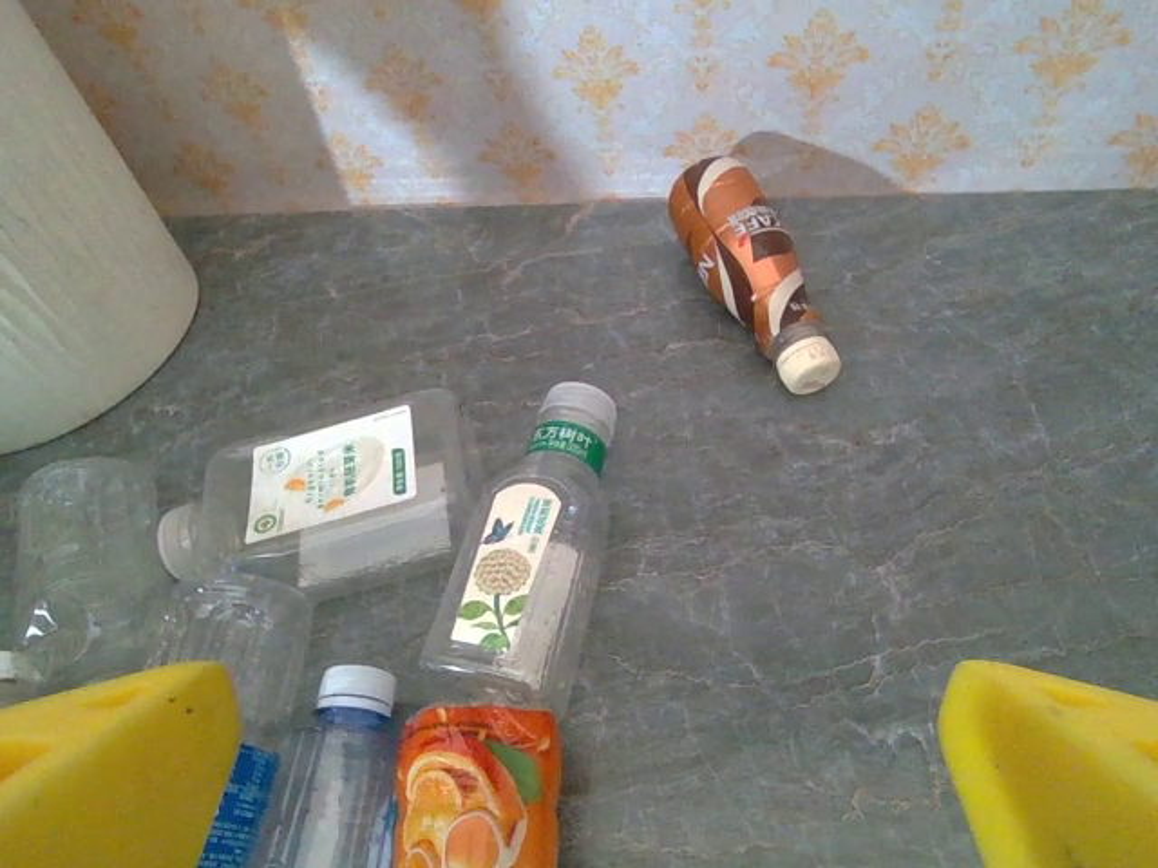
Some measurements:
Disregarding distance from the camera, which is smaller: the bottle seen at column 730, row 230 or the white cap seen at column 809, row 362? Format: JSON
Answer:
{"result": "white cap"}
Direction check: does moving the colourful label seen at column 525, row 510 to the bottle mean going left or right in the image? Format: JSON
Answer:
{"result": "right"}
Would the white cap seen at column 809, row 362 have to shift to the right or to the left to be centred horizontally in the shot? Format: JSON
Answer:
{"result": "left"}
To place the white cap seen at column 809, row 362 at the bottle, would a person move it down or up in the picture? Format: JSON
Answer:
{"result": "up"}
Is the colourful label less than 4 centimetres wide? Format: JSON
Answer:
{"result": true}
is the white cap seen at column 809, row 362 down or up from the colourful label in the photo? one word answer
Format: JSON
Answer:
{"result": "up"}
